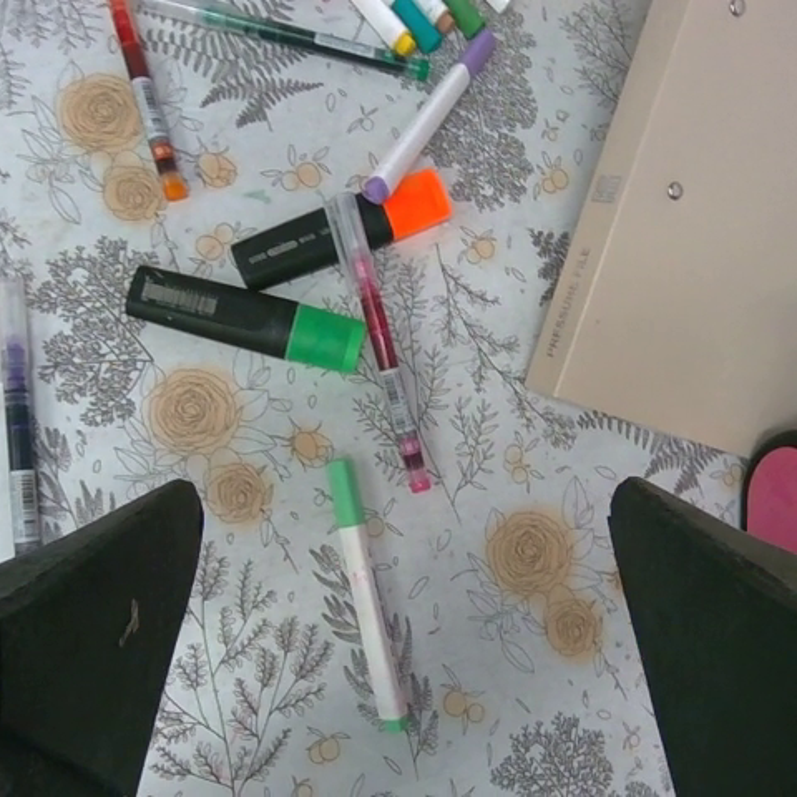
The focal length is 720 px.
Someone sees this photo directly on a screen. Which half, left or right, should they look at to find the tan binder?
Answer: Right
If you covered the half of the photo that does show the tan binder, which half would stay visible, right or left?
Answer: Left
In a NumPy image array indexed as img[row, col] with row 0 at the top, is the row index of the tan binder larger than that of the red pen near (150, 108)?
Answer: Yes
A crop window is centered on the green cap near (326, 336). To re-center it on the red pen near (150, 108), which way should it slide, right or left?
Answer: Left
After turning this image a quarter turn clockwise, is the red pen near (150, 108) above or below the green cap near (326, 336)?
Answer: Above
